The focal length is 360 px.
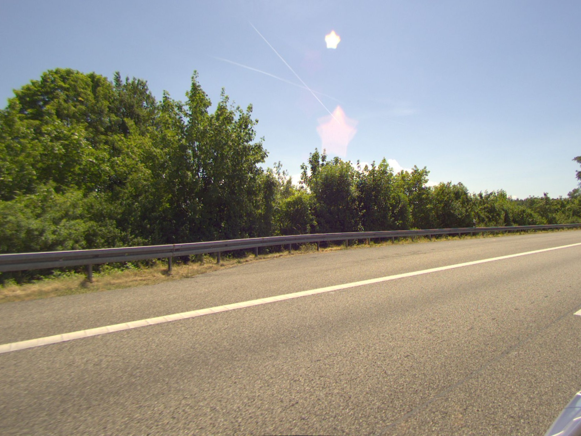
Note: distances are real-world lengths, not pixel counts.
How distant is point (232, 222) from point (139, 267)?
6046mm

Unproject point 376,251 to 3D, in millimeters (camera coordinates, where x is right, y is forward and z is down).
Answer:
(3477, 14463, 1314)

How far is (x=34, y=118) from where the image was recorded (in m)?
35.3

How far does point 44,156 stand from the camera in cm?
1261

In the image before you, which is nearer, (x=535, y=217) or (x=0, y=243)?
(x=0, y=243)

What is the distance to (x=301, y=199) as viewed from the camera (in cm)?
1937

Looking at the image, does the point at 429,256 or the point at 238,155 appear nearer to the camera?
the point at 429,256

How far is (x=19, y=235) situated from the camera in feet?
30.6

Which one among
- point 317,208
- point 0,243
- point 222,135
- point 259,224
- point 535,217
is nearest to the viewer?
point 0,243

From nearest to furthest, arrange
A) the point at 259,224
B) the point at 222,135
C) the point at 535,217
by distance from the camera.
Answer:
1. the point at 222,135
2. the point at 259,224
3. the point at 535,217

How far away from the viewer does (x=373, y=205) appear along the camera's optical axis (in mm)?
22424

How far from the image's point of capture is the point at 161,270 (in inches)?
378

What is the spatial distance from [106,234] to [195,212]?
10.1 ft

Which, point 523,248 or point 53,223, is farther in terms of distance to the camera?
point 523,248

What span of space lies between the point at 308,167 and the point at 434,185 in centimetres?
1559

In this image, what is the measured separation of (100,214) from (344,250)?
9136mm

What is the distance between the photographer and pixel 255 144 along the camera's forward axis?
1480 cm

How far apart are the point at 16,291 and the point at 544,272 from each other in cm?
1187

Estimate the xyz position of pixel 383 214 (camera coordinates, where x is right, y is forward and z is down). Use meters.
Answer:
(6.03, 23.25, -0.19)

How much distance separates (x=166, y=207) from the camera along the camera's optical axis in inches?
613

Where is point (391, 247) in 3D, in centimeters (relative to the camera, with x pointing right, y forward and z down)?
(455, 1615, 129)

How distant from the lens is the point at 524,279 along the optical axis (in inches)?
320

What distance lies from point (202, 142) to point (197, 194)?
6.99ft
